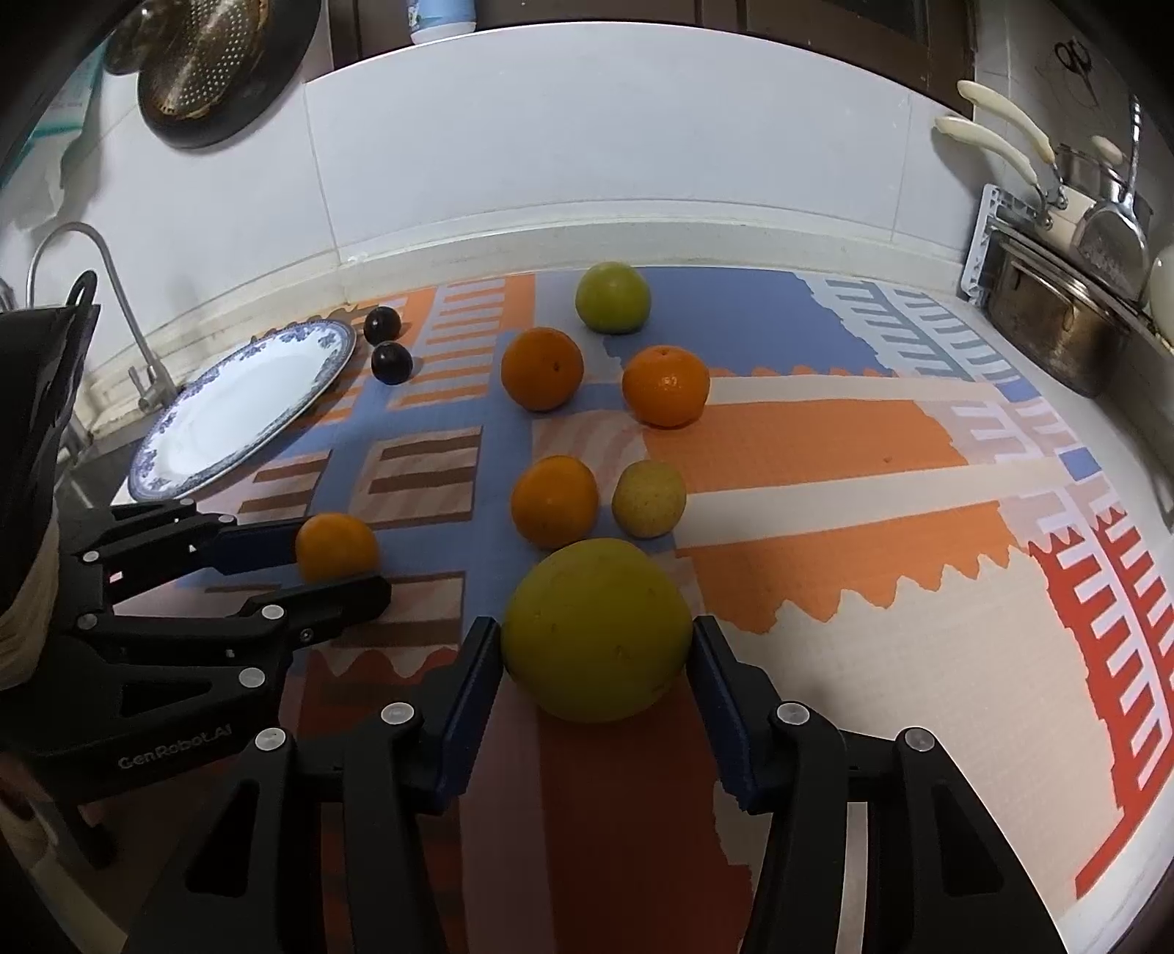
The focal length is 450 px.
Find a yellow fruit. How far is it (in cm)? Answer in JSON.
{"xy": [596, 627], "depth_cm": 9.9}
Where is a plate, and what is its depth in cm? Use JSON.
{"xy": [242, 402], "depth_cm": 25.9}
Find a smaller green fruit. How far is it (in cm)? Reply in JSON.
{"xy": [613, 299], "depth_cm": 25.4}
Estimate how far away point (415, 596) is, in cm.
15.4
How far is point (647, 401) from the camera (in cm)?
19.7
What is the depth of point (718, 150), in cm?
30.5
